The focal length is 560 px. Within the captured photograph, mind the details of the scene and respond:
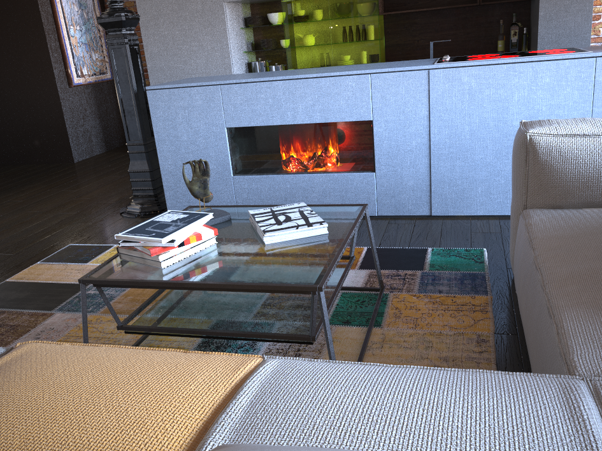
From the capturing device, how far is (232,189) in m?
3.50

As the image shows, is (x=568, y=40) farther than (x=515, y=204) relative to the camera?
Yes

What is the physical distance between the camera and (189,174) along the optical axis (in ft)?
11.6

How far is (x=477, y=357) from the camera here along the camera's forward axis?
1.82 metres

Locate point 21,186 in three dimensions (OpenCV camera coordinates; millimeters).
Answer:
(-2508, -352, 5110)

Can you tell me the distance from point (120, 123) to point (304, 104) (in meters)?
4.25

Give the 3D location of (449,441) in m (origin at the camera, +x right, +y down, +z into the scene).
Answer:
(0.23, 0.34, 0.88)

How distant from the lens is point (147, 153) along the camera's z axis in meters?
3.78

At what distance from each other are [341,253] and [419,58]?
15.0ft

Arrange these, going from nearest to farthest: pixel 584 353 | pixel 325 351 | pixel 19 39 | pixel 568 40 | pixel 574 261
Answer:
pixel 584 353 < pixel 574 261 < pixel 325 351 < pixel 568 40 < pixel 19 39

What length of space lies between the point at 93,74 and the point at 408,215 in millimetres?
4443

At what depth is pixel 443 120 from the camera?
9.94ft

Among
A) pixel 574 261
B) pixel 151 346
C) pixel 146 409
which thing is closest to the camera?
pixel 146 409

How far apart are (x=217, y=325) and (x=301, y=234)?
0.40 metres

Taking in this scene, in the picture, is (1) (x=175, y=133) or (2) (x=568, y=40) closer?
(1) (x=175, y=133)

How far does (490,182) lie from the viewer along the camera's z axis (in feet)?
10.1

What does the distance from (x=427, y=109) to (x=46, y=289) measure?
2.13 m

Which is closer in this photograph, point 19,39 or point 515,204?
point 515,204

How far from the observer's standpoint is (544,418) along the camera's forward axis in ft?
3.07

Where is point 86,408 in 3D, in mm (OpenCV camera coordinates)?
(-405, 345, 1064)

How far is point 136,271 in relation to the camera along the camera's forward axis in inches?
68.5

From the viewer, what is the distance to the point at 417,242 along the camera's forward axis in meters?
2.88

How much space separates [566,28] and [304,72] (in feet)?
8.89
